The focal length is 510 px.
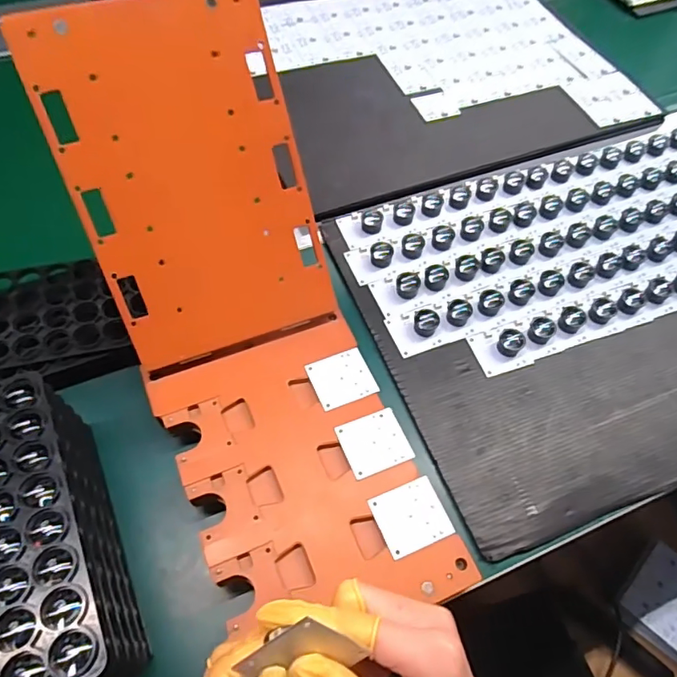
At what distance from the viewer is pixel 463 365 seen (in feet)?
1.469

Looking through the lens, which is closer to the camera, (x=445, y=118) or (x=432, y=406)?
(x=432, y=406)

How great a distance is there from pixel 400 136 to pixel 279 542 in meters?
0.460

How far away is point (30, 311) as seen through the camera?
0.433 meters

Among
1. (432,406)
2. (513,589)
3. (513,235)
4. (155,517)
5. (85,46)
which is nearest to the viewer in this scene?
(85,46)

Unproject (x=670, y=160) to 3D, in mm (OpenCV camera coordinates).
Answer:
(375, -197, 593)

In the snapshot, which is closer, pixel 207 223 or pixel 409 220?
pixel 207 223

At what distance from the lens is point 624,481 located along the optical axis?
1.280 ft

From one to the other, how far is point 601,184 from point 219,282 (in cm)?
42.2

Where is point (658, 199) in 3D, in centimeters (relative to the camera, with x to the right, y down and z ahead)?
(34.4, -14.5, 55.8)

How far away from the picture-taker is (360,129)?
59.7cm

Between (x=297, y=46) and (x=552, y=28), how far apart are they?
34.7 centimetres

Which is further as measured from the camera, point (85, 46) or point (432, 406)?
point (432, 406)

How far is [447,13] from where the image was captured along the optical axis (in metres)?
0.743

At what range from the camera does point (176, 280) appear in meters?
0.385

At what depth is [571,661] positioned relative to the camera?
0.648 m

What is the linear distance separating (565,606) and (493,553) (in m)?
0.588

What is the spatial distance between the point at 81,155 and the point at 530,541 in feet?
1.366

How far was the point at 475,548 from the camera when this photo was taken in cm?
36.4

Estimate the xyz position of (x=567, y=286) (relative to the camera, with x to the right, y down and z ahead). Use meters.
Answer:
(0.222, -0.047, 0.496)

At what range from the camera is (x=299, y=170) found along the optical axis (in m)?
0.394

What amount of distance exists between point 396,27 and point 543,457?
60.6 centimetres

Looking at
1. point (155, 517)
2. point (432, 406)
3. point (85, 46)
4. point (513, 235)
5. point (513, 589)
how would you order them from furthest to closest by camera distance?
point (513, 589), point (513, 235), point (432, 406), point (155, 517), point (85, 46)
